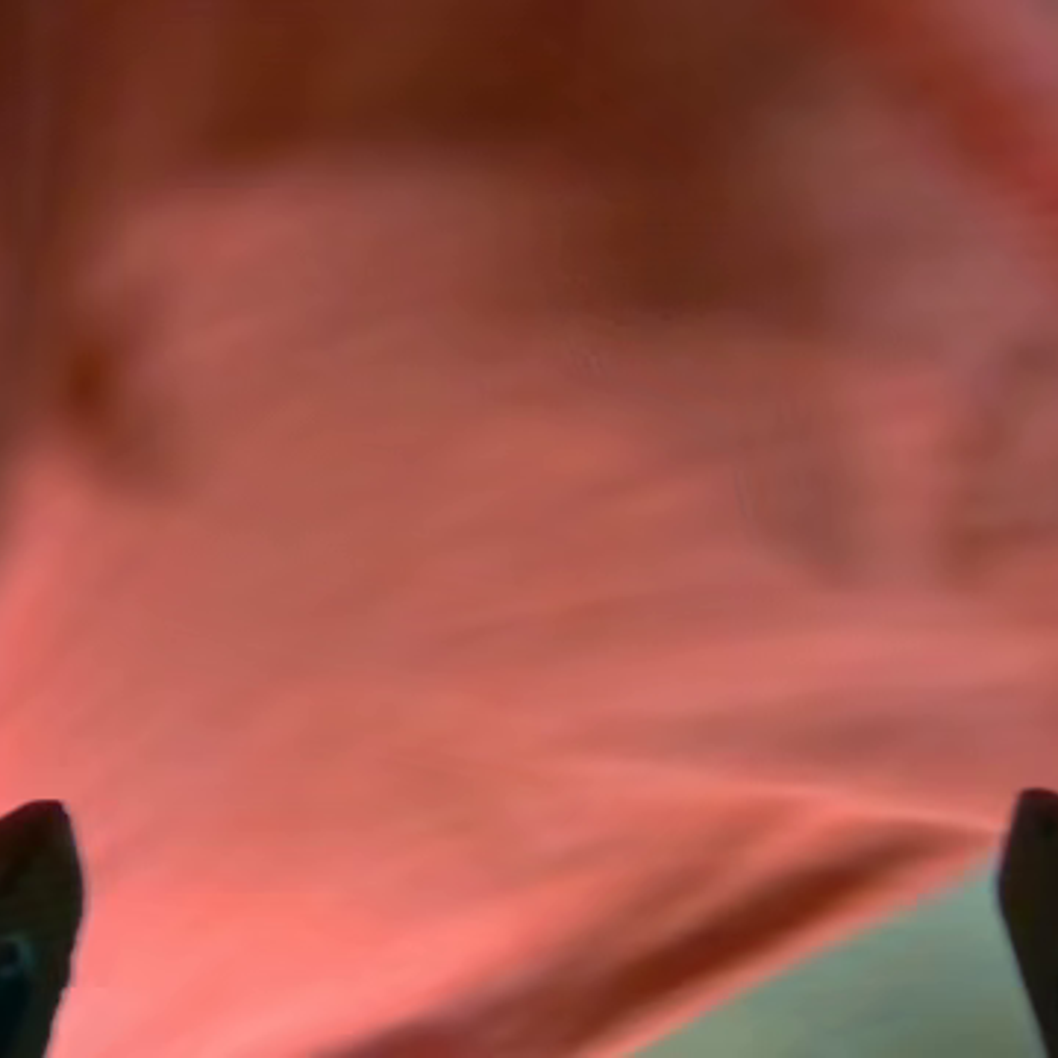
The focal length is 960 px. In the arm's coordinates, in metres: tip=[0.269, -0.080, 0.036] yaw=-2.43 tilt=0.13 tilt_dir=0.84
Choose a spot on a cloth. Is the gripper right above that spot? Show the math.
Cloth: at (583, 645)
Where the gripper would land: (577, 620)
Gap right in the image ≈ 0.000 m
Gap up in the image ≈ -0.004 m
Image right, in the arm's axes = (cos(yaw), sin(yaw)) = (cos(-2.43), sin(-2.43)) = (-0.757, -0.653)
Image up, in the arm's axes = (-sin(yaw), cos(yaw)) = (0.653, -0.757)
Move = gap right × image right + gap up × image up = 0.000 × (-0.757, -0.653) + (-0.004) × (0.653, -0.757) = (-0.003, 0.003) m
New position = tip + move = (0.269, -0.080) + (-0.003, 0.003) = (0.266, -0.077) m
Distance to move = √((-0.003)² + 0.003²) = 0.004 m
Lined up (within 0.02 m)? 0.004 < 0.02, so yes
